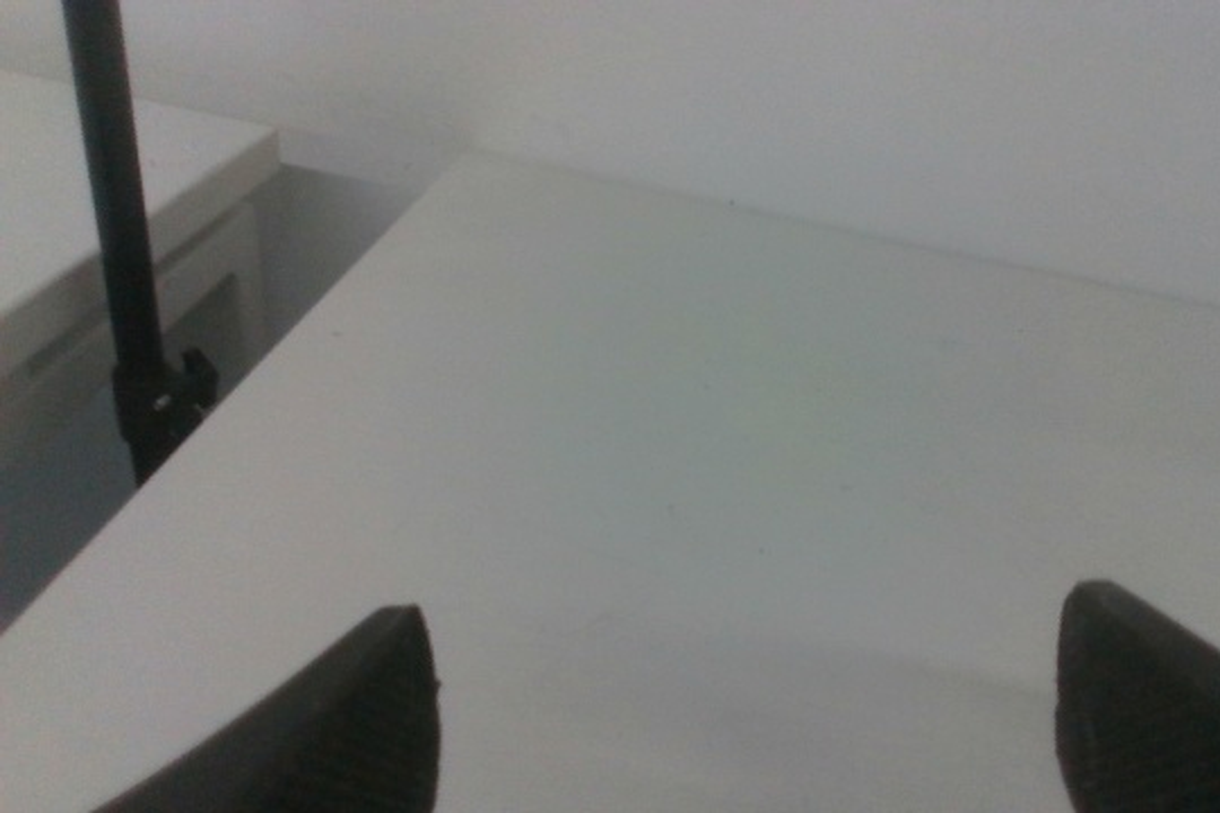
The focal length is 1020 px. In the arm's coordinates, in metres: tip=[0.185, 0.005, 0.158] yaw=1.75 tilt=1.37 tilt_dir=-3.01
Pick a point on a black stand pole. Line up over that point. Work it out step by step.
Black stand pole: at (118, 249)
Spot straight below the gripper: below the picture
Offset right in the picture ~ -0.212 m
Offset up in the picture ~ 0.274 m
Picture right, in the arm's axes = (cos(yaw), sin(yaw)) = (cos(1.75), sin(1.75)) = (-0.178, 0.984)
Picture up, in the arm's axes = (-sin(yaw), cos(yaw)) = (-0.984, -0.178)
Move = offset right * picture right + offset up * picture up = -0.212 * (-0.178, 0.984) + 0.274 * (-0.984, -0.178) = (-0.232, -0.257) m
New position = tip + move = (0.185, 0.005) + (-0.232, -0.257) = (-0.047, -0.252) m
Distance to move = sqrt((-0.232)**2 + (-0.257)**2) = 0.346 m
Lined up already (within 0.02 m)? 0.346 >= 0.02, so no
